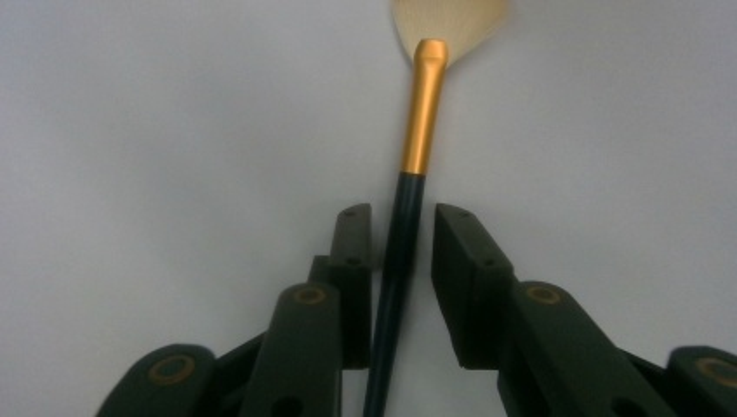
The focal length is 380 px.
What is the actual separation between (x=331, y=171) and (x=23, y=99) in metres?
0.099

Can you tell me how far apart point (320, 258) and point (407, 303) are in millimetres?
37

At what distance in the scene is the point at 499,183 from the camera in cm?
11.3

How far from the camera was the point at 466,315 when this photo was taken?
71 mm

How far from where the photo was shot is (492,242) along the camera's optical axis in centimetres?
7.7

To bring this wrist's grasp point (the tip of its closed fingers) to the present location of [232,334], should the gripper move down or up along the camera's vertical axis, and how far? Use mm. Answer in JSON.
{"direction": "down", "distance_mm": 35}

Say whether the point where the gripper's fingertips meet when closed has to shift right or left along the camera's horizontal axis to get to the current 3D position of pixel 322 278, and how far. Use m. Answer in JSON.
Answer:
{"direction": "left", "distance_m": 0.018}

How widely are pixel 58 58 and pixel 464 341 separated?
0.465 ft

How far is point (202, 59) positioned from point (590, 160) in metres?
0.120

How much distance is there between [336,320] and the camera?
0.200 ft

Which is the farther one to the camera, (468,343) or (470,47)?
(470,47)

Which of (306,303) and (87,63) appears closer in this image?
(306,303)

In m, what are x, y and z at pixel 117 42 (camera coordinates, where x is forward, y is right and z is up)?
(0.114, -0.077, 0.051)

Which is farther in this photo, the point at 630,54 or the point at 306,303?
the point at 630,54

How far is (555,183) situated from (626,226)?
0.083ft

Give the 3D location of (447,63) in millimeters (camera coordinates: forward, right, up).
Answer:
(107, 23, 41)

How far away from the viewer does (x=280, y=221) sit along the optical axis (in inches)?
4.64

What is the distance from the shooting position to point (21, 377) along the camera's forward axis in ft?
0.421

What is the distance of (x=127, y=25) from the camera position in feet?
0.373

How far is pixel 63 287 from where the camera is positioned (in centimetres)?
12.4

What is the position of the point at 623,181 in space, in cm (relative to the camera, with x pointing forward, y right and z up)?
(11.1, 7.6, 0.8)

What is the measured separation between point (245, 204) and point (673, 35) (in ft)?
0.440

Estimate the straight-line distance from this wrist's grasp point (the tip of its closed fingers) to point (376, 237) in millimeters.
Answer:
7

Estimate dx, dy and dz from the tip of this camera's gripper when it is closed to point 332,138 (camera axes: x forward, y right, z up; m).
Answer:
(0.002, -0.019, 0.028)

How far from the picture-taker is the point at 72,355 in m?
0.127
